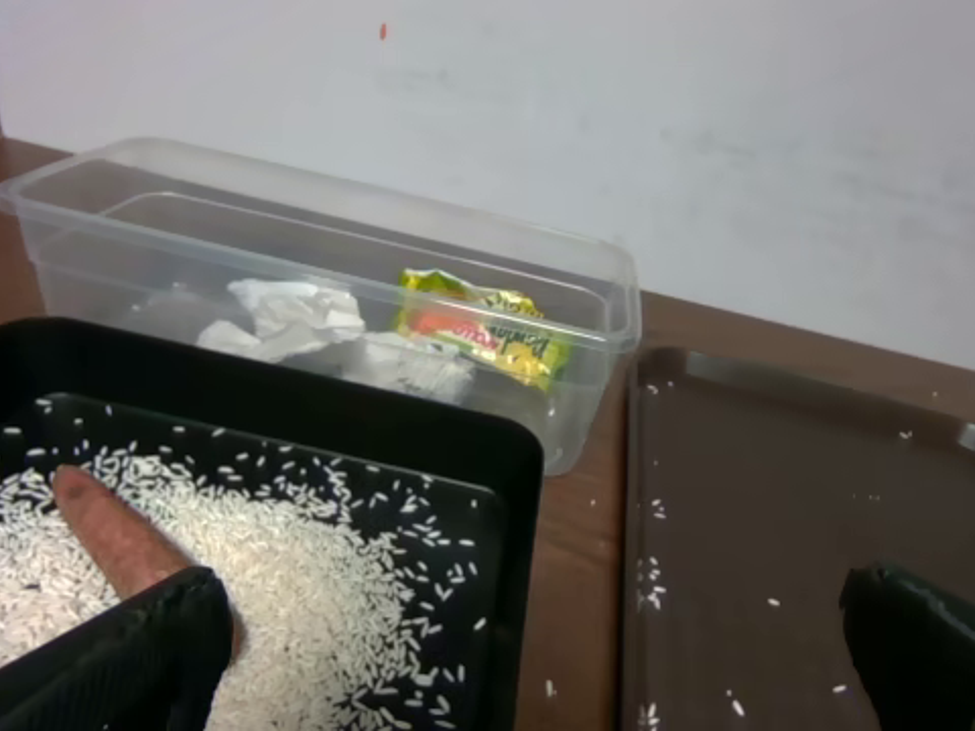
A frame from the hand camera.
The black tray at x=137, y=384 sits 315 millimetres from the gripper's fingertips.
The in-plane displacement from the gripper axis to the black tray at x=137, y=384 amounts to 202 millimetres left and 84 millimetres down.
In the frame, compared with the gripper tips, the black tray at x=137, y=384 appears higher.
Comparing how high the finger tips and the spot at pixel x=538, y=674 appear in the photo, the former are higher.
